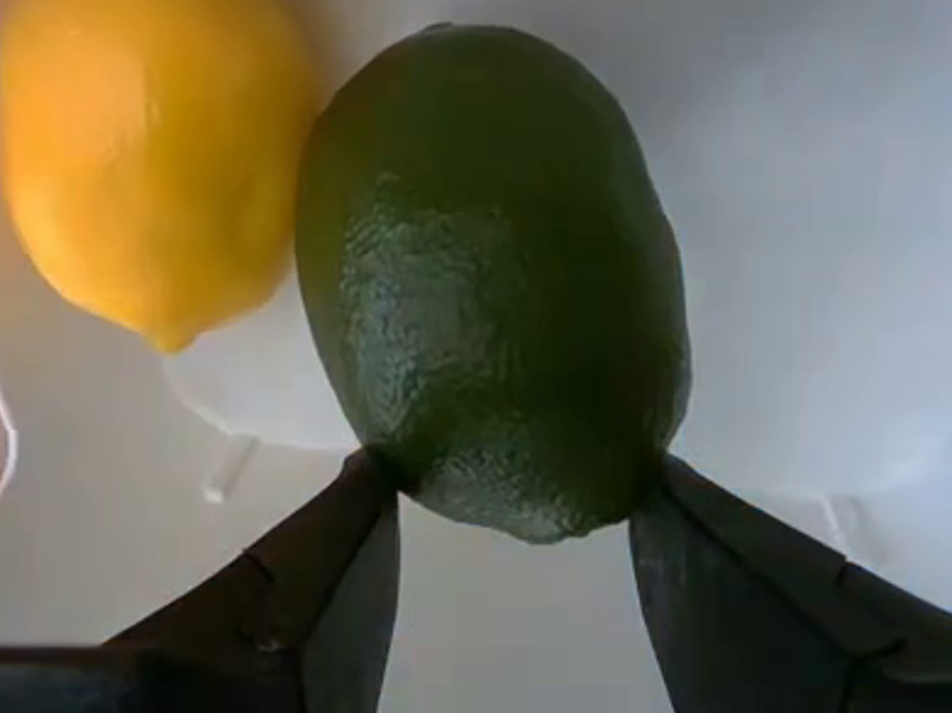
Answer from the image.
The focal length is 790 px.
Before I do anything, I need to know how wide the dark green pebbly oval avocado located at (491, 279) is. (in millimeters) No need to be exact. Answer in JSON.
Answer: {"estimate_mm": 45}
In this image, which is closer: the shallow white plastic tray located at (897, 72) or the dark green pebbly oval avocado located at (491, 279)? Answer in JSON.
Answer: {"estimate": "dark green pebbly oval avocado"}
